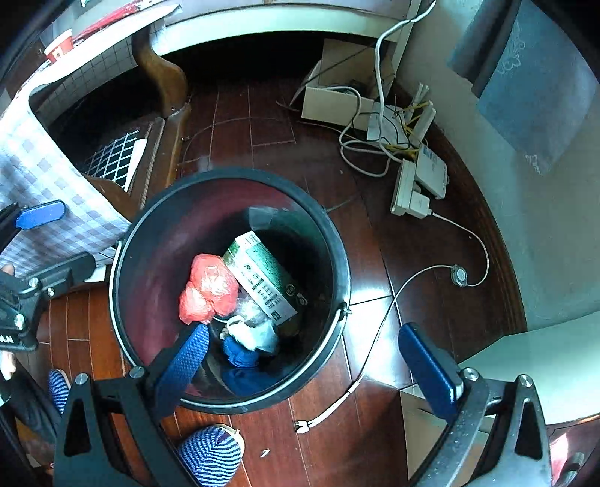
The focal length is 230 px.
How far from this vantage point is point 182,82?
434 millimetres

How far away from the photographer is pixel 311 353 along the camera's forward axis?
170 millimetres

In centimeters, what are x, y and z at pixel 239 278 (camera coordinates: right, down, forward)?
(-9.0, 3.0, 32.3)

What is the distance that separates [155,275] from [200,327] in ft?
0.683

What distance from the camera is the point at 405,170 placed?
47.1cm

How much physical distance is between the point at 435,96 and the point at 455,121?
0.118 metres

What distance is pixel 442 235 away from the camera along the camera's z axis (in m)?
0.487

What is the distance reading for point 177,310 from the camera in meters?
0.297

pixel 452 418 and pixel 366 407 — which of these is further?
pixel 366 407

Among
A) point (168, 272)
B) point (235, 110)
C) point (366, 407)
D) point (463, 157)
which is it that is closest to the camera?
point (168, 272)

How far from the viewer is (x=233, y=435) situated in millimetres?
310

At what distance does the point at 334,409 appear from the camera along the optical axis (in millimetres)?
355

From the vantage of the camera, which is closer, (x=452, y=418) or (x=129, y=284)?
(x=452, y=418)

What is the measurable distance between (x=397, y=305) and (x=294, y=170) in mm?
390

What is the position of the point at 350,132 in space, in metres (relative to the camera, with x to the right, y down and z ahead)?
(0.139, -0.362, 0.584)

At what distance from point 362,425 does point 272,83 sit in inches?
42.58

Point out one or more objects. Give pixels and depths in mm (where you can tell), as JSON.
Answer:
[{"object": "red plastic bag", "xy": [208, 289], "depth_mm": 299}, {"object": "power strip", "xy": [409, 187], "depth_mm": 464}, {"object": "green milk carton", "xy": [263, 277], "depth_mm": 300}, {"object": "striped slipper", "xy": [212, 455]}, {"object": "crumpled light blue mask", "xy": [251, 332], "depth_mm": 303}, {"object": "black round trash bin", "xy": [339, 254], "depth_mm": 200}]

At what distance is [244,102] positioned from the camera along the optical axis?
64.4cm
